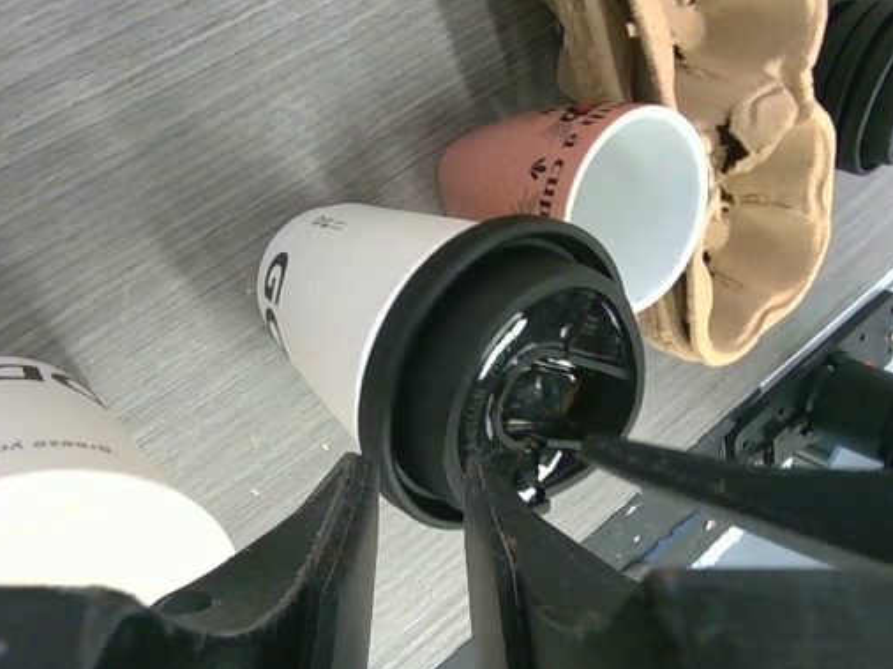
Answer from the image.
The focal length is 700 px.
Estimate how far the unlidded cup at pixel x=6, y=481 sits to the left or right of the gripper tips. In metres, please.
left: 0.078 metres
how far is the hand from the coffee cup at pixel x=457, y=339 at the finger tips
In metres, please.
0.030 metres
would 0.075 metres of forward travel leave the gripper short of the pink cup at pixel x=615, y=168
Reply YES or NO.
YES
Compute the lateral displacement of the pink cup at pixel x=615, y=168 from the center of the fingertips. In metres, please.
right: 0.071 metres
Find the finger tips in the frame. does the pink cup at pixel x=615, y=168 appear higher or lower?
higher
